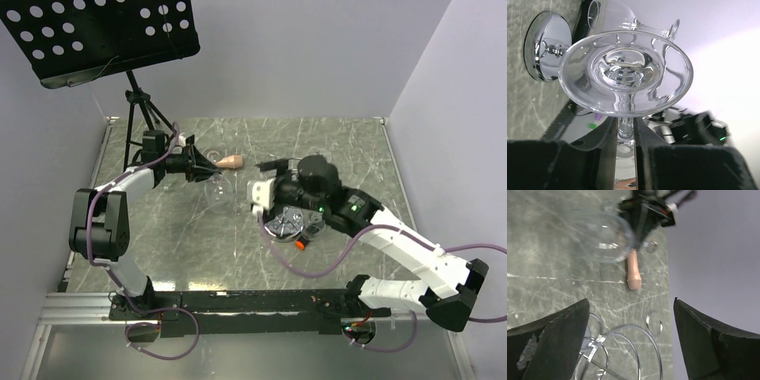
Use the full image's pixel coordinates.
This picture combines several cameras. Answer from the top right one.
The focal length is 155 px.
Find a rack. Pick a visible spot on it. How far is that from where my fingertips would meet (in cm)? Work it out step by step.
Where the fingertips would meet: pixel (626, 114), depth ≈ 14.9 cm
Rack: pixel (542, 48), depth ≈ 28.7 cm
Forward = object depth − fingertip depth = 28.7 − 14.9 = 13.8 cm
Right of the fingertips ≈ -16.3 cm
Down from the fingertips ≈ -10.7 cm
Distance = √(forward² + right² + down²) = √(13.8² + (-16.3)² + (-10.7)²) = 23.9 cm
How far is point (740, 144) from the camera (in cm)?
119.2
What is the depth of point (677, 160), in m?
0.03
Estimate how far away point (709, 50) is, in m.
0.78
